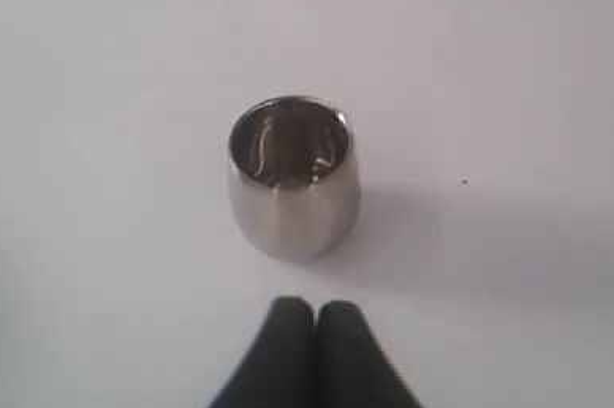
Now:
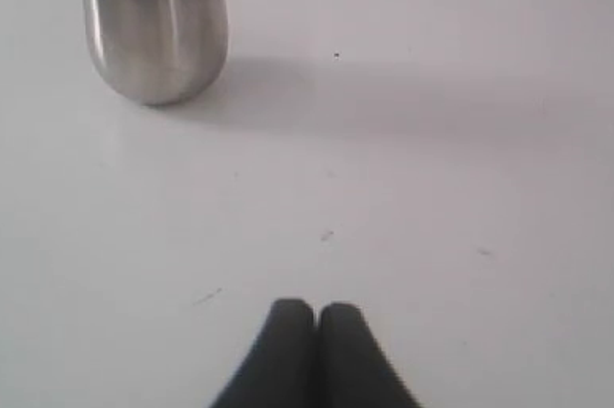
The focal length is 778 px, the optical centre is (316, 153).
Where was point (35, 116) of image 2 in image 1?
[187, 270]
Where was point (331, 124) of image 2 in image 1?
[462, 278]
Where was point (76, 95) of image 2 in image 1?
[221, 242]
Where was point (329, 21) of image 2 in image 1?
[456, 130]
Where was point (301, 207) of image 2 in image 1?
[437, 393]
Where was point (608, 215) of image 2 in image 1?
out of view
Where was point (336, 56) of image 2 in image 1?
[463, 180]
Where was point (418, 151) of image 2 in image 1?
[549, 316]
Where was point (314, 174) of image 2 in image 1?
[448, 349]
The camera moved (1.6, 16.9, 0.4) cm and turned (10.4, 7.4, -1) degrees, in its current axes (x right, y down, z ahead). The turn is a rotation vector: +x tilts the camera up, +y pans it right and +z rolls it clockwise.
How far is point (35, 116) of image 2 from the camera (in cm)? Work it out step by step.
Match in image 1: (187, 270)
Lens distortion: small
Corrected for the turn = (187, 270) rotated by (-10.4, -7.4, 1) degrees = (69, 423)
Parallax in y = 423 - 116 = 307 px
Pixels from centre = 423 - 153 = 270 px
Depth = (focal length * move down - pixels from centre * move ahead) / parallax = (778 * 16.9 - 270 * 0.4) / 307 = (13148.2 - 108) / 307 = 13040.2 / 307 = 42.5 cm
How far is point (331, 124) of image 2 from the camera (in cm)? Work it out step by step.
Match in image 1: (462, 278)
Lens distortion: small
Corrected for the turn = (462, 278) rotated by (-10.4, -7.4, 1) degrees = (361, 428)
Parallax in y = 428 - 124 = 304 px
Pixels from centre = 428 - 153 = 275 px
Depth = (focal length * move down - pixels from centre * move ahead) / parallax = (778 * 16.9 - 275 * 0.4) / 304 = (13148.2 - 110) / 304 = 13038.2 / 304 = 42.9 cm
